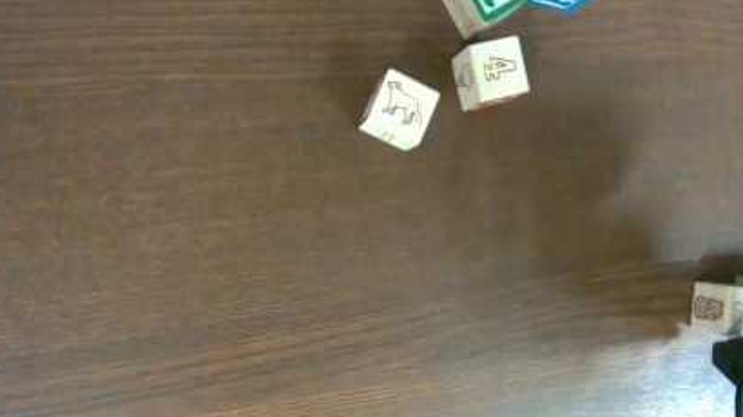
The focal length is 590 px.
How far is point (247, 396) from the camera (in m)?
0.33
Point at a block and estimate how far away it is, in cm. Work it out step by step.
Location: (401, 107)
Edges: (386, 140), (413, 81)
Apparent size = sqrt((413 - 386)**2 + (140 - 81)**2) = 65 px
Real size ~ 3.3 cm
Depth = focal length * real size / apparent size = 590 * 3.3 / 65 = 30.0 cm
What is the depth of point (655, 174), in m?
0.37
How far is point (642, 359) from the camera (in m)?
0.38
